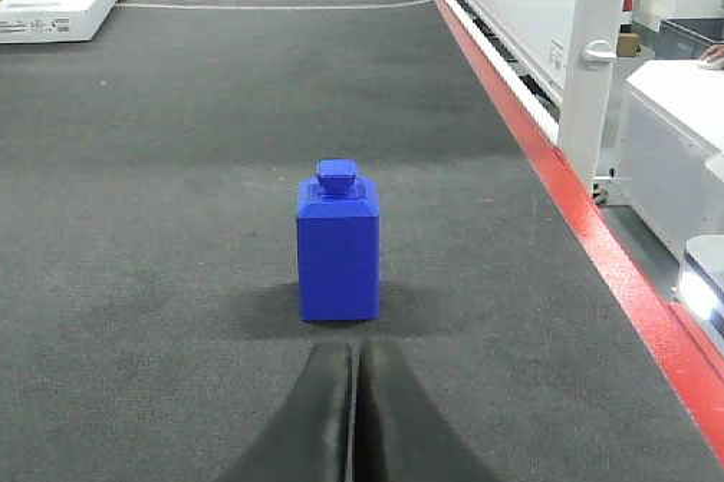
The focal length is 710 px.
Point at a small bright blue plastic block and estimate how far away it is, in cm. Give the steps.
Location: (338, 221)
Endpoints: (339, 159), (339, 319)
Size in pixels = 319 - 159 = 160 px
Real size ~ 9.1 cm
Depth = focal length * real size / size in pixels = 710 * 9.1 / 160 = 40.4 cm
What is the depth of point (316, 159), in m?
0.638
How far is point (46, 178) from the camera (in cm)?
60.1
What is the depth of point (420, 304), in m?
0.427
